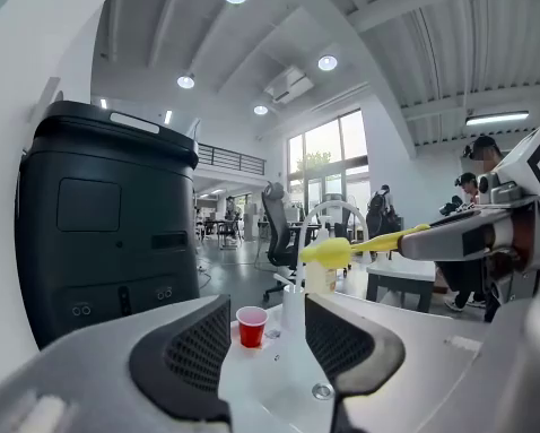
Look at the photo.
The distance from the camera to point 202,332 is 0.06 m.
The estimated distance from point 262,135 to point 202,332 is 7.15 m.
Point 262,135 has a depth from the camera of 6.40 m.
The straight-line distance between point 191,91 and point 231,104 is 1.55 m.
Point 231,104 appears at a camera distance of 5.53 m.
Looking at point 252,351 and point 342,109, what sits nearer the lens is point 252,351.
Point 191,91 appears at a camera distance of 4.44 m.
